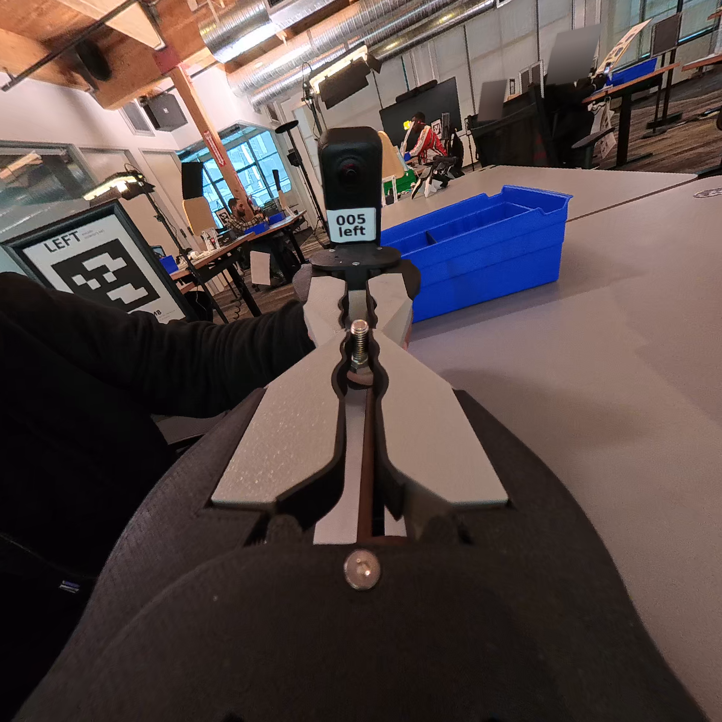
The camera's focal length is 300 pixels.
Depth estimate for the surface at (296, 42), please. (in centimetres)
The distance from the camera to the surface at (296, 42) is 447.6 centimetres.
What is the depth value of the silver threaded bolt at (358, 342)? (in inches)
The silver threaded bolt at (358, 342) appears at a camera distance of 5.3 inches.
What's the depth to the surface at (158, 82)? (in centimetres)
The depth of the surface at (158, 82) is 390.2 centimetres.
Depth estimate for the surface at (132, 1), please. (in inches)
The camera is separated from the surface at (132, 1) by 112.3 inches.
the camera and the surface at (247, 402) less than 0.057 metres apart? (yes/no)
no
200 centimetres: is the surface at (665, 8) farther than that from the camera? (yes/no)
yes
